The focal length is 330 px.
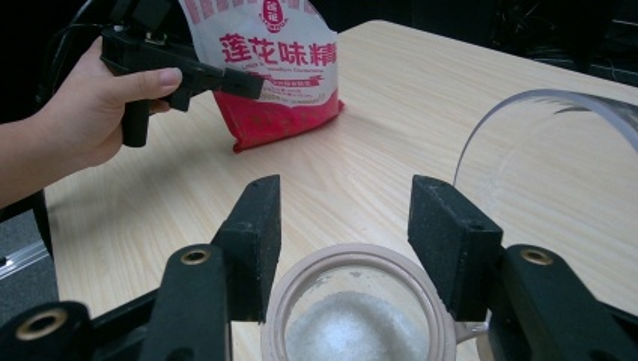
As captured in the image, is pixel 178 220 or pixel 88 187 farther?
pixel 88 187

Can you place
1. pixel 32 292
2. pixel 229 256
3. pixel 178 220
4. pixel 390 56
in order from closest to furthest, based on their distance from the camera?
pixel 229 256 → pixel 178 220 → pixel 390 56 → pixel 32 292

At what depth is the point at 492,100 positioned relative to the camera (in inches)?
15.39

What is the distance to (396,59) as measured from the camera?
49.7cm

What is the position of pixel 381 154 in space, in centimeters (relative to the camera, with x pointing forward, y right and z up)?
(34.6, 6.6, 2.7)

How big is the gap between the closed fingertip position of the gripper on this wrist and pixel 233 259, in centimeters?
5.0

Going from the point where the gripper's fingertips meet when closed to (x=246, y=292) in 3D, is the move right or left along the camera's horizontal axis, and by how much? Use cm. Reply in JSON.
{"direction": "left", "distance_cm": 2.5}

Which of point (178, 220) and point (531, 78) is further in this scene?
point (531, 78)

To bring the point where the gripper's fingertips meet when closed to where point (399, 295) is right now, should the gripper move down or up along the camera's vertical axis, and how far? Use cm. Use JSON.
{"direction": "down", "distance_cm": 4.8}

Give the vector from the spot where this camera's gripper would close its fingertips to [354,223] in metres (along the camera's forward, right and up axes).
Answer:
(0.173, 0.022, -0.031)

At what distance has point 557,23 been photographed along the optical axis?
1569 mm

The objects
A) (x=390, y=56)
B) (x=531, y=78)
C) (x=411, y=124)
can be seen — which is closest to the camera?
(x=411, y=124)

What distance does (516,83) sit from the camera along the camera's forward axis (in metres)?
0.411

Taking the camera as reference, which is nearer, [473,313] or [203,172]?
[473,313]

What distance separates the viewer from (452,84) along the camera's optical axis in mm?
426

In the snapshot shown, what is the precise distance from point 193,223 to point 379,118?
240 millimetres

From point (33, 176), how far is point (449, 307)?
0.336 metres

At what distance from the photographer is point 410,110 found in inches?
15.58

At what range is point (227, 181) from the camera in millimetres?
348

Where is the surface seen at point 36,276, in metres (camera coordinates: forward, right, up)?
(1.130, -0.980, -0.334)

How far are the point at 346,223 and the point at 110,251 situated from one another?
21.8cm

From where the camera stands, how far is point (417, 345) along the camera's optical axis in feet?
0.465

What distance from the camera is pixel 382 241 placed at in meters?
0.269

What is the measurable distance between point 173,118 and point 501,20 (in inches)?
66.57

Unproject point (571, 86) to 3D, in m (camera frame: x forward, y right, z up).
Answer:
(0.391, 0.304, 0.113)

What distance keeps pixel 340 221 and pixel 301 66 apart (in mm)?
162

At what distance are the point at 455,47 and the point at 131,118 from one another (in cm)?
45.8
